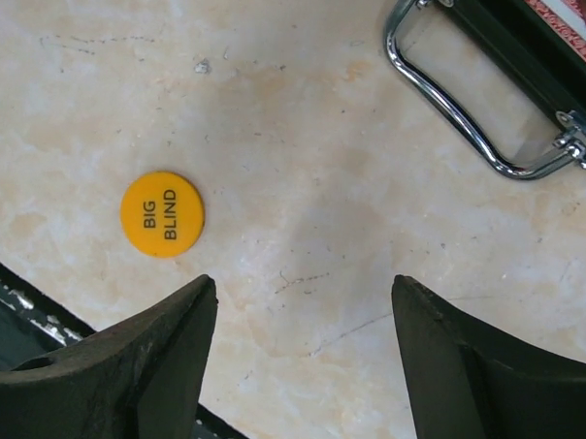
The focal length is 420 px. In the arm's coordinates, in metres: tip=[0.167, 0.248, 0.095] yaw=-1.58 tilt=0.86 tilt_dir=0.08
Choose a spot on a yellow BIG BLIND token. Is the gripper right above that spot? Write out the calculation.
Yellow BIG BLIND token: at (161, 205)
Spot straight below the gripper: (323, 259)
Offset right in the picture ≈ -0.090 m
Offset up in the picture ≈ 0.029 m
Picture right, in the arm's axes = (cos(yaw), sin(yaw)) = (cos(-1.58), sin(-1.58)) = (-0.009, -1.000)
Picture up, in the arm's axes = (-sin(yaw), cos(yaw)) = (1.000, -0.009)
Move = offset right × picture right + offset up × picture up = -0.090 × (-0.009, -1.000) + 0.029 × (1.000, -0.009) = (0.030, 0.090) m
Goal = tip + move = (0.167, 0.248) + (0.030, 0.090) = (0.197, 0.338) m
Length of the move = √(0.030² + 0.090²) = 0.095 m
Lined up (within 0.02 m)? 0.095 ≥ 0.02, so no
